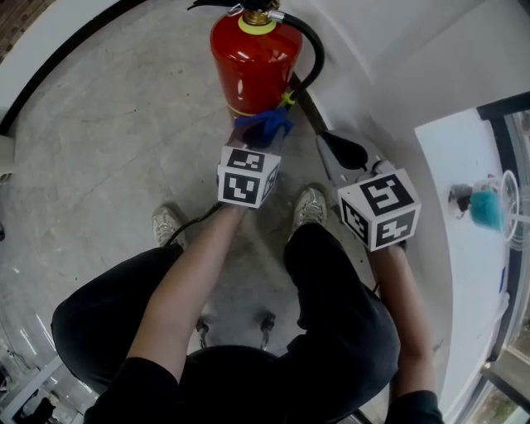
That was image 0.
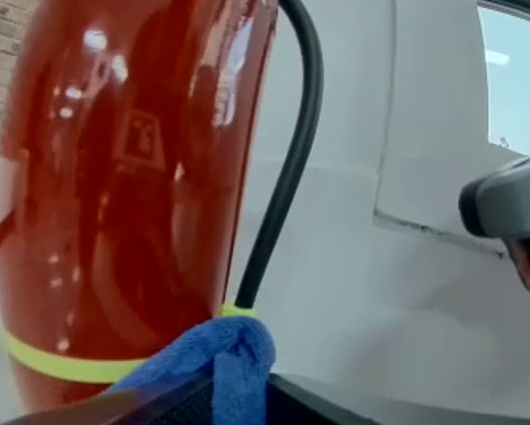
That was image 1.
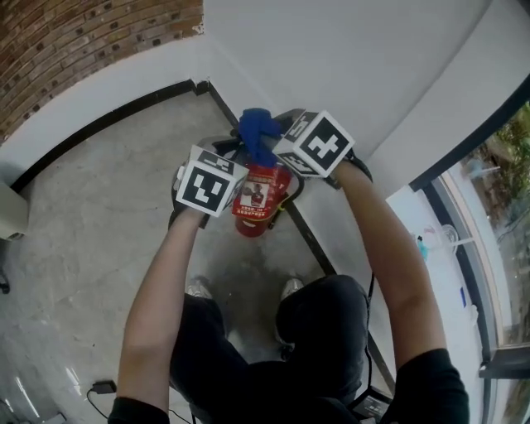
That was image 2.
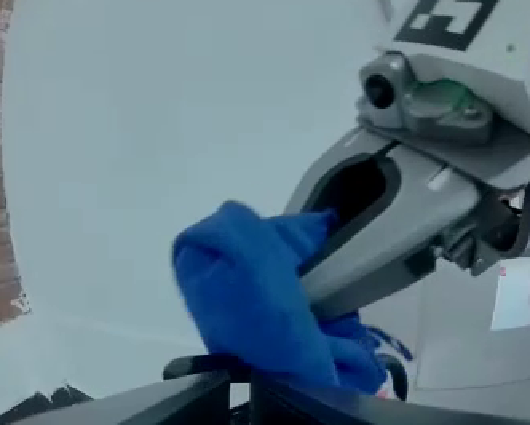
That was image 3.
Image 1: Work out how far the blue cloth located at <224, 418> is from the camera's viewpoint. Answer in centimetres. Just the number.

7.2

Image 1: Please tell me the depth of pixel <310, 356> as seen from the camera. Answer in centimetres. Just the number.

22.8

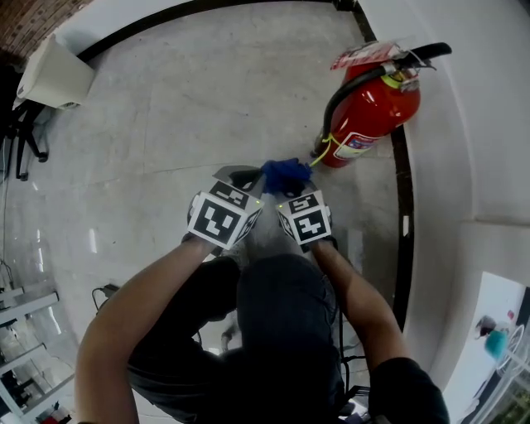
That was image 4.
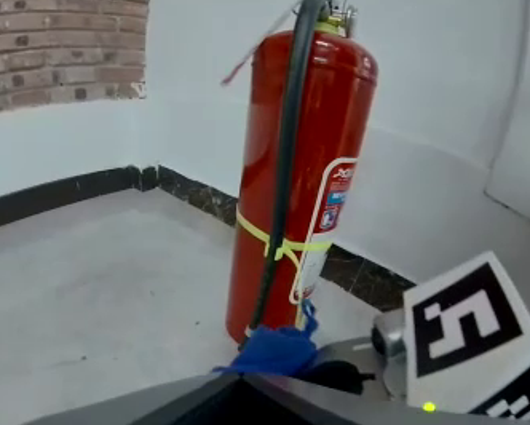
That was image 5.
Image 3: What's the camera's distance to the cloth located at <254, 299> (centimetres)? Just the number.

8.3

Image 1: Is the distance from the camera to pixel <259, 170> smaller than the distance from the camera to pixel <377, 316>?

no

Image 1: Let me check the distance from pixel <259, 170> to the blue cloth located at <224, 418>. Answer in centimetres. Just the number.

24.9

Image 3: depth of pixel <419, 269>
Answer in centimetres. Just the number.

9.5

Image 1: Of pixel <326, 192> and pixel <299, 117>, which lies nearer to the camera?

pixel <299, 117>

